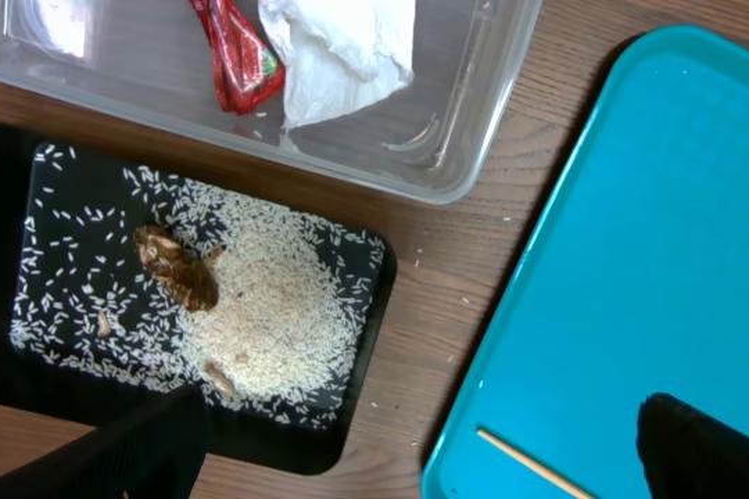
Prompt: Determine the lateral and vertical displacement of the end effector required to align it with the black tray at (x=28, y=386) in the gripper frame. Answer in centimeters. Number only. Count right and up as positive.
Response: (-29.3, -16.2)

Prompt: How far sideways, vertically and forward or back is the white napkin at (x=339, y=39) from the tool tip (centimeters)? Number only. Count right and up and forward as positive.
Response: (-5.1, 6.8, 22.1)

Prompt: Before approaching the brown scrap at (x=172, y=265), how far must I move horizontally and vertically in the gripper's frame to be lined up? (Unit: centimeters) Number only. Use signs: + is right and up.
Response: (-17.2, -7.1)

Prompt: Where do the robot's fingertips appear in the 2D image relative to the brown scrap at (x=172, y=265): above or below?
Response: below

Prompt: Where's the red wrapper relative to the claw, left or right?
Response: left

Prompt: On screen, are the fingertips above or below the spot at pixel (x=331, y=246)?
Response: below

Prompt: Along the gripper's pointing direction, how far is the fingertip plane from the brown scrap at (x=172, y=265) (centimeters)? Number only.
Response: 19.8

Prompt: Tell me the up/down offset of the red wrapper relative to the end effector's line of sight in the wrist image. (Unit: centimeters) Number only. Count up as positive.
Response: 4.8

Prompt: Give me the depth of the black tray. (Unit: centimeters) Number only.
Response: 32.9

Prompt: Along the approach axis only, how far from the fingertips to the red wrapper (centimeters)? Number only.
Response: 22.5

